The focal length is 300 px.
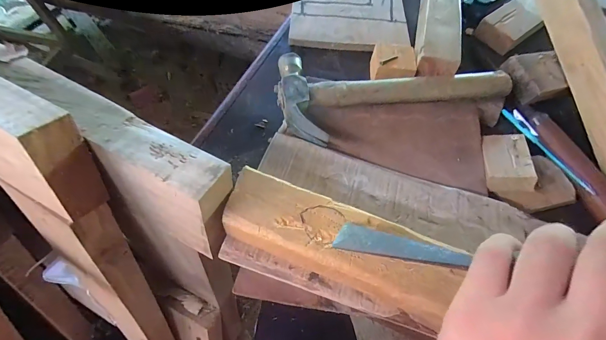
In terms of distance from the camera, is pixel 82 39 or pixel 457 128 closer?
pixel 457 128

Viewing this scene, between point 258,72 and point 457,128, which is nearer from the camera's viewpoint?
point 457,128

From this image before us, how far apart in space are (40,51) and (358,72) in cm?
172.0

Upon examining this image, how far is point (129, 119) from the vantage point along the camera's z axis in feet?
0.784

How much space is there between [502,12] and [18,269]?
0.815m

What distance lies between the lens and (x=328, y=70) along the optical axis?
16.72 inches

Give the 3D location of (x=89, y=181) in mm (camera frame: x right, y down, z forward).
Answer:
(-169, 9, 240)

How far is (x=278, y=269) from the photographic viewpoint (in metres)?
0.255

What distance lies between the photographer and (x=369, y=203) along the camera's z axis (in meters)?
0.288

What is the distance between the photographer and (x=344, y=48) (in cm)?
43.8

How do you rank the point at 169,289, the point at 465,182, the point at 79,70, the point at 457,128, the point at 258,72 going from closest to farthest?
the point at 465,182
the point at 457,128
the point at 258,72
the point at 169,289
the point at 79,70

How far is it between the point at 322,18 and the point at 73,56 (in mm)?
1363

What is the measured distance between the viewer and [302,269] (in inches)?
10.01

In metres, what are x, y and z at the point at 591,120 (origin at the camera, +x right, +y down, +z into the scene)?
(0.344, -0.060, 0.362)

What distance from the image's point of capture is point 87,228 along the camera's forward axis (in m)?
0.259

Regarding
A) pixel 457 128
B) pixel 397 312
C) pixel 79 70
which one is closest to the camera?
pixel 397 312

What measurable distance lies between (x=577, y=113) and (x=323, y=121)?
1.054ft

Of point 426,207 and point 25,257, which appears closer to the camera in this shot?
point 426,207

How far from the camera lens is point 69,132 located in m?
0.210

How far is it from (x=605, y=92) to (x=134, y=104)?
134.2 cm

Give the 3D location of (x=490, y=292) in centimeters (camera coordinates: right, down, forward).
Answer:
(8.3, 5.4, 13.4)

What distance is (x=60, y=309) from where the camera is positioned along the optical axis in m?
0.567

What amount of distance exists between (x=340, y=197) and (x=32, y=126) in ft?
0.773
